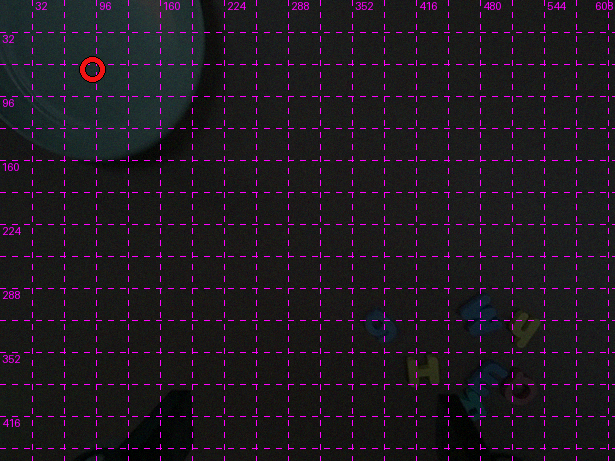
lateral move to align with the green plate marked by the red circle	19.7 centimeters to the left.
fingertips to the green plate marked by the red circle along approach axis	19.6 centimeters.
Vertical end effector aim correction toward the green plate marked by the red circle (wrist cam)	Up.
